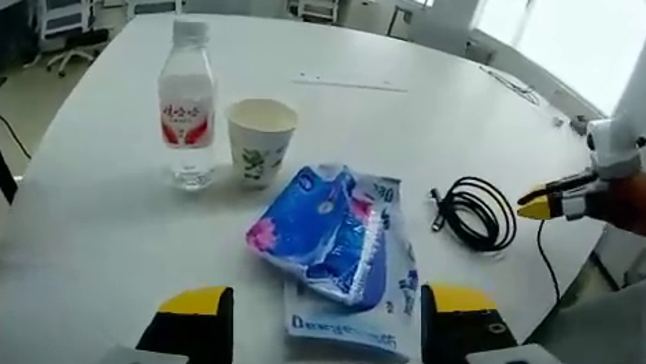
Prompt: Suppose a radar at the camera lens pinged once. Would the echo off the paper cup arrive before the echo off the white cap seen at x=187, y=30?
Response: no

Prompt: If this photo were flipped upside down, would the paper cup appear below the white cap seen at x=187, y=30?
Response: no

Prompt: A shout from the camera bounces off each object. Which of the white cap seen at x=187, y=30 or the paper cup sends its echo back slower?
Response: the paper cup

